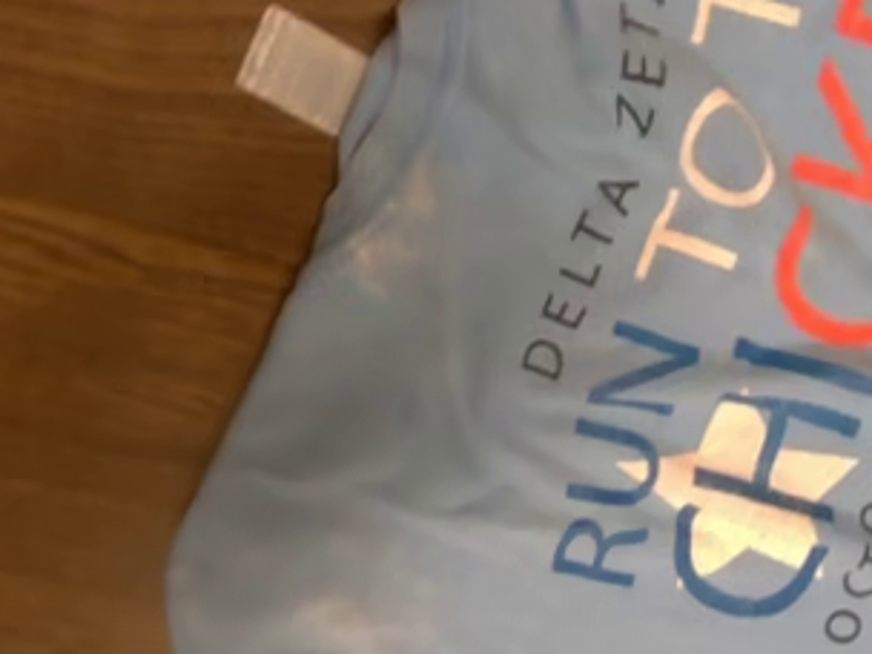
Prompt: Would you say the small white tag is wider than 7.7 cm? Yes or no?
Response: No

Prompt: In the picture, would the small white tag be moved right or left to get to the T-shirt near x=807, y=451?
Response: Right

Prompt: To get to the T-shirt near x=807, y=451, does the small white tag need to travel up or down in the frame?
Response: Down

